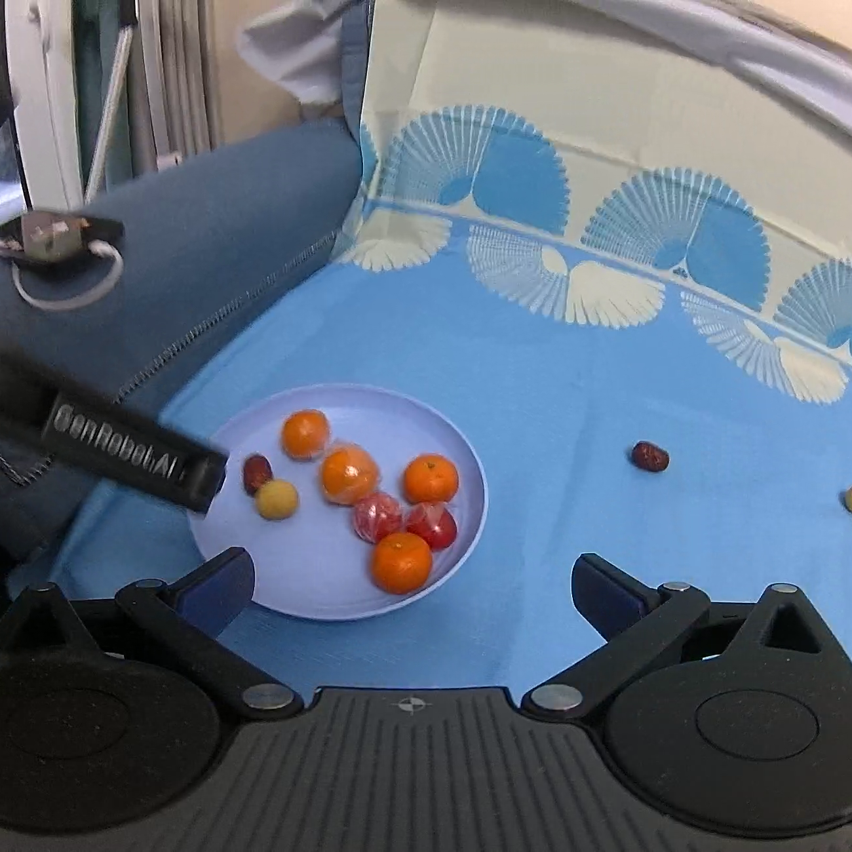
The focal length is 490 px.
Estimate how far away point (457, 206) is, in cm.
62.2
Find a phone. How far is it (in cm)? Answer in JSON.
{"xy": [51, 240], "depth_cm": 28.0}
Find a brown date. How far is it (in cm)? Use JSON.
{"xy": [255, 474], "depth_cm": 32.6}
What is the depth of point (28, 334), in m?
0.254
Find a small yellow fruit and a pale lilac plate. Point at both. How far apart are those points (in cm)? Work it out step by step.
Small yellow fruit: pixel (277, 500), depth ≈ 31.1 cm
Pale lilac plate: pixel (300, 590), depth ≈ 28.5 cm
Difference across the image ≈ 5.6 cm
Depth difference = 31.1 - 28.5 = 2.6 cm
Straight-line distance = √(difference across the image² + depth difference²) = √(5.6² + 2.6²) = 6.2 cm
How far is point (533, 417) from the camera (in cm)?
41.6
